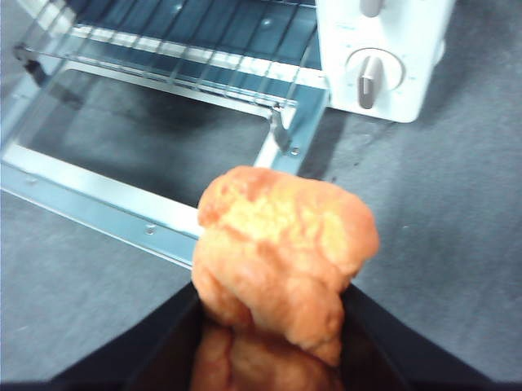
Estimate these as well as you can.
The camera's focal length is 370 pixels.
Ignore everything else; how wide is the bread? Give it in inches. 1.7 inches
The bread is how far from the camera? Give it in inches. 3.8 inches
